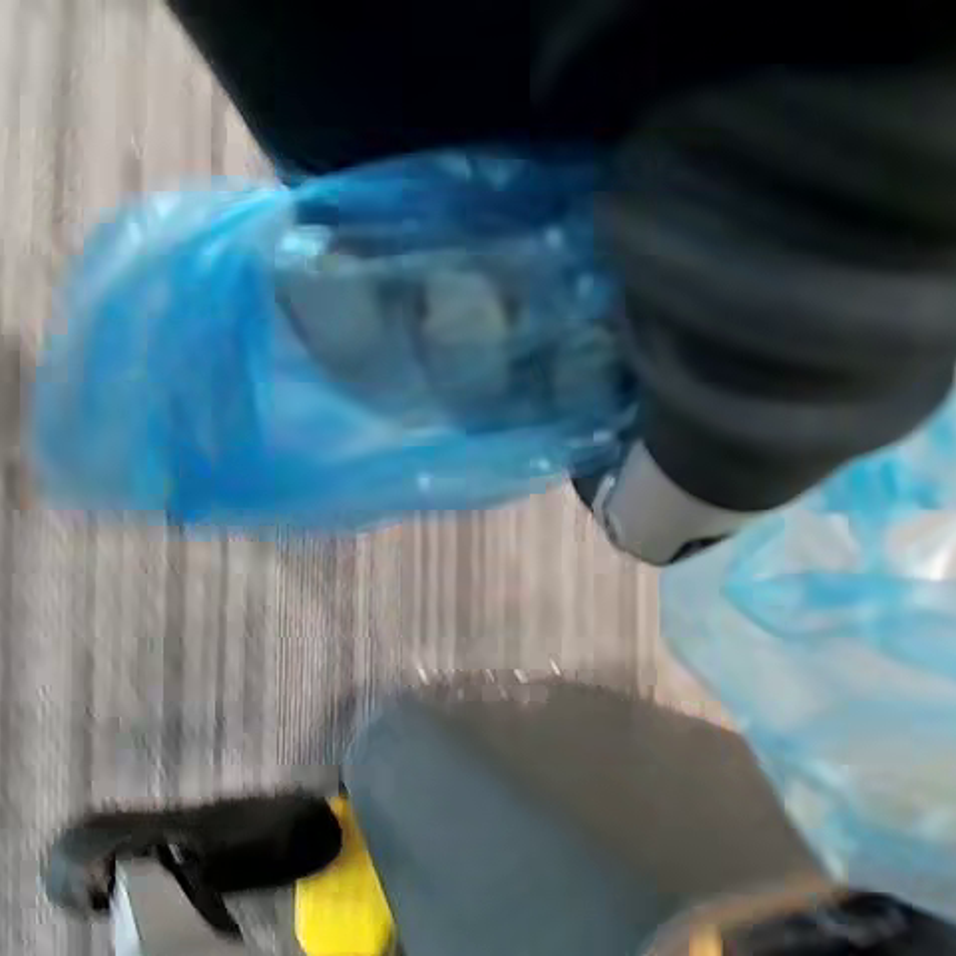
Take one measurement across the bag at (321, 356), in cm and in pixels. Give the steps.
Physical size: about 5.5 cm
Edges: (298, 189), (345, 528)
Size in pixels = sqrt((345 - 298)^2 + (528 - 189)^2) = 342 px
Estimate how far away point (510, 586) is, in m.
0.548
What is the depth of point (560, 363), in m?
0.085
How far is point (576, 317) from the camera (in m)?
0.080
